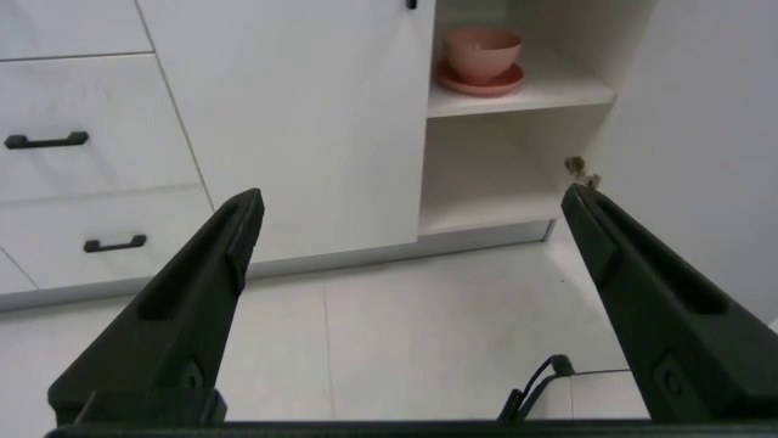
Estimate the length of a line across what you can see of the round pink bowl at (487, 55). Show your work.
Real span ≈ 12.7 cm
Edge pixels: (446, 55), (517, 55)
Span in the image = 517 − 446 = 71 px
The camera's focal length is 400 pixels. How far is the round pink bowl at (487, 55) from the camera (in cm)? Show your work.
Distance from the camera = focal length × real span / span in the image = 400 × 12.7 / 71 = 71.5 cm
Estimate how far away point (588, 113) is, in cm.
82.0
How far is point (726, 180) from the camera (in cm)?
58.7
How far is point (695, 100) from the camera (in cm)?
60.6
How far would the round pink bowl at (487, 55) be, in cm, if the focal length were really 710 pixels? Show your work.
Distance from the camera = focal length × real span / span in the image = 710 × 12.7 / 71 = 127.0 cm
